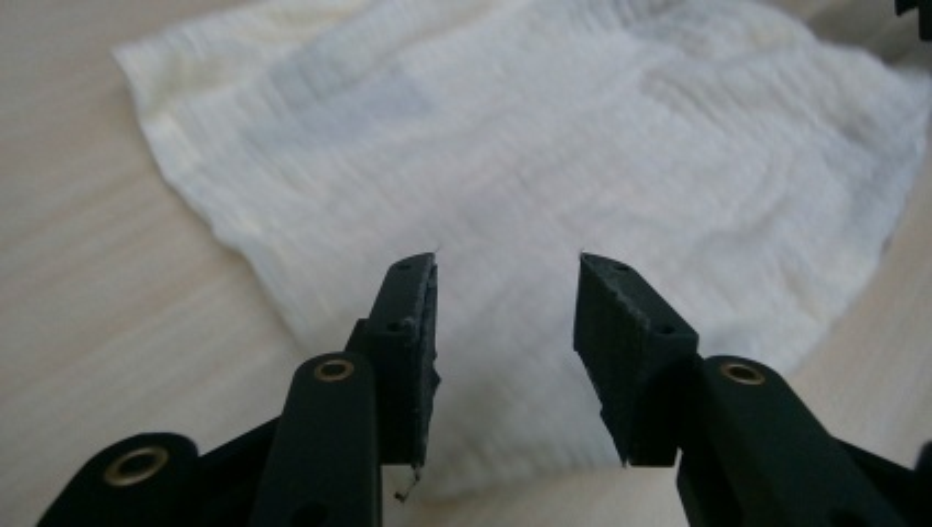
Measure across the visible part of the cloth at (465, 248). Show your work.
Actual size ≈ 23.9 cm
Edges: (231, 248), (882, 248)
Apparent size = 882 − 231 = 651 px
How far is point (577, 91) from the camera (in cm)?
21.1
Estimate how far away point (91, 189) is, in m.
0.170
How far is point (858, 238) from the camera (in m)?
0.181
